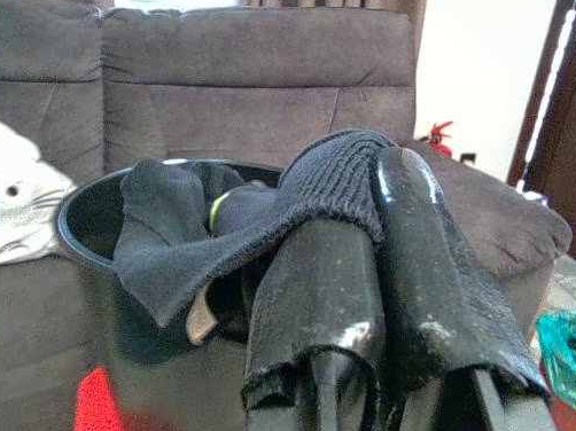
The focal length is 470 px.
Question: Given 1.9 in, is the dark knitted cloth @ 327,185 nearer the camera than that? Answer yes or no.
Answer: no

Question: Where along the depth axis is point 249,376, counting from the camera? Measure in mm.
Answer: Approximately 64 mm.

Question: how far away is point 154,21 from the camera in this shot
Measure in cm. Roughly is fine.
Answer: I'd say 113 cm.

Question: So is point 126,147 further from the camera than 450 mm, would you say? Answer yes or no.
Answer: yes

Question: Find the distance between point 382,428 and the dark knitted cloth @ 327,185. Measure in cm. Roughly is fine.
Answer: It's about 4 cm.

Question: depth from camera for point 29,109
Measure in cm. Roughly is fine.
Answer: Approximately 104 cm.

